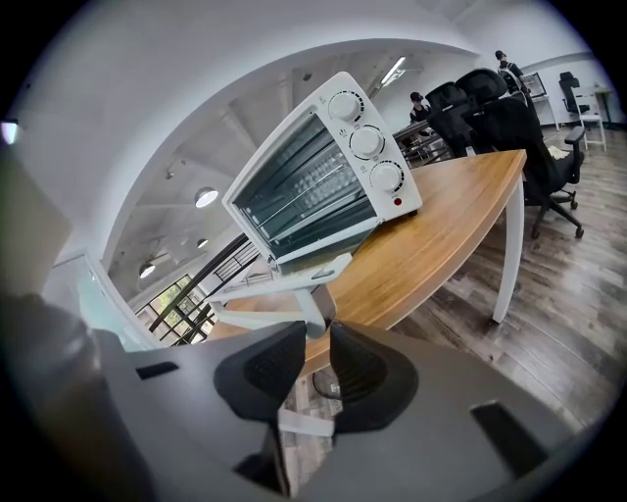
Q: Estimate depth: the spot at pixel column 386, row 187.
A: approximately 199 millimeters
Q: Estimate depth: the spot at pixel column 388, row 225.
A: approximately 276 millimeters
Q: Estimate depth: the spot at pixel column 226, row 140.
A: approximately 2847 millimeters
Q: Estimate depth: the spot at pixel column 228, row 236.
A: approximately 5631 millimeters
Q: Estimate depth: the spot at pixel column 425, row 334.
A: approximately 627 millimeters
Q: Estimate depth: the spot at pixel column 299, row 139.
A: approximately 245 millimeters
